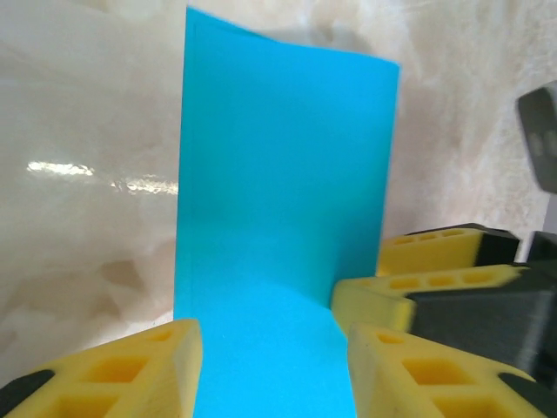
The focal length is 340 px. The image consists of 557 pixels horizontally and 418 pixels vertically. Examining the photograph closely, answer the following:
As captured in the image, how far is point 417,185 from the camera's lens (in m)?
0.21

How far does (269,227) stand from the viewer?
127 mm

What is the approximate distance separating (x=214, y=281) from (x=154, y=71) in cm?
6.8

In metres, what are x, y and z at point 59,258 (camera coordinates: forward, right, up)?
(0.086, -0.054, -0.012)

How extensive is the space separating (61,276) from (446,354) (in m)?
0.09

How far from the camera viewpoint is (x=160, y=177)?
0.329 ft

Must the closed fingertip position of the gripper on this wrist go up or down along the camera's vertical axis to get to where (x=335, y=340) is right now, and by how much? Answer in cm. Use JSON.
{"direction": "down", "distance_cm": 2.3}

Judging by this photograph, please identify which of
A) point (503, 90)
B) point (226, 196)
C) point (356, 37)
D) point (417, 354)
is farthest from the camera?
point (503, 90)

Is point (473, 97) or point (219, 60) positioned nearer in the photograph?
point (219, 60)

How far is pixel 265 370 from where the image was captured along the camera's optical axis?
0.14 metres

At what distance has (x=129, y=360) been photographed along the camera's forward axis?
72 millimetres

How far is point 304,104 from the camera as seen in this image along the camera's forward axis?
0.13 m

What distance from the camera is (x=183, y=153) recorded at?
0.10 meters

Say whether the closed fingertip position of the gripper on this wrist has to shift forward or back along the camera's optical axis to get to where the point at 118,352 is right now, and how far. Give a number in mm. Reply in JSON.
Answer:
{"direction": "back", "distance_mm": 21}

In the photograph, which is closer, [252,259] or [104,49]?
[104,49]

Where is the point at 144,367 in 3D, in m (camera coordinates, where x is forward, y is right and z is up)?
(0.066, -0.025, -0.030)

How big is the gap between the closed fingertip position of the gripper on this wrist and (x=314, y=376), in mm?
69

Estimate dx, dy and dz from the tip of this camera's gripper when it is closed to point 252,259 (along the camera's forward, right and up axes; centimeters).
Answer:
(3.1, -0.8, 1.7)

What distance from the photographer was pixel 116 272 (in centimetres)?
9.6

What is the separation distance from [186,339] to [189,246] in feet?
0.12

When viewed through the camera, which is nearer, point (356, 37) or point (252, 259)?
point (252, 259)

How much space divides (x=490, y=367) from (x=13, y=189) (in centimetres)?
10.9

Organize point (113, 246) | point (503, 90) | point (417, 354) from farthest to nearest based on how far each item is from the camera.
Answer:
1. point (503, 90)
2. point (113, 246)
3. point (417, 354)

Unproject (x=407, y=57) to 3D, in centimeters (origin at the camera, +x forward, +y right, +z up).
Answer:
(17.7, 7.0, 8.1)

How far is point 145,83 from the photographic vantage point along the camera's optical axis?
93 millimetres

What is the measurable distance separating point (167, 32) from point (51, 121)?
0.128 feet

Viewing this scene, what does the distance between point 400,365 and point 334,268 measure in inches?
3.15
